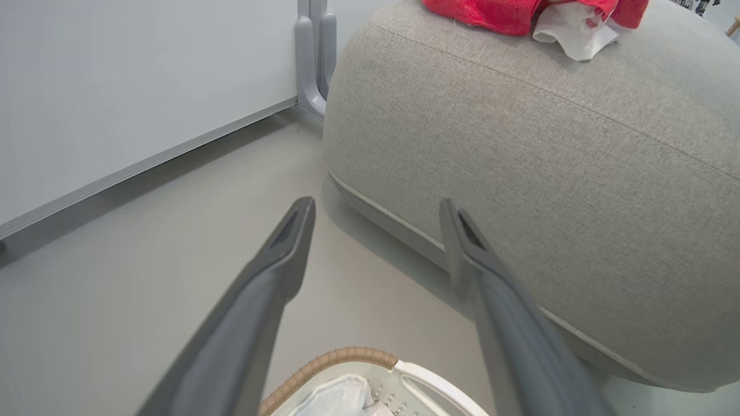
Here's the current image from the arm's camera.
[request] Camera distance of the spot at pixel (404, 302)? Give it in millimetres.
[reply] 463 millimetres
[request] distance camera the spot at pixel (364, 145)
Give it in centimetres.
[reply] 37.8 centimetres
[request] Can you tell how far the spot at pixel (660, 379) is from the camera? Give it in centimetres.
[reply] 32.0 centimetres
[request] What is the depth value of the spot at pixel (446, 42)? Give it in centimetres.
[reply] 30.0 centimetres
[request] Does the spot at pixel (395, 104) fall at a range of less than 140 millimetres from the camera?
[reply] No
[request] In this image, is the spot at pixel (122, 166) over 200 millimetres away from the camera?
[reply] Yes
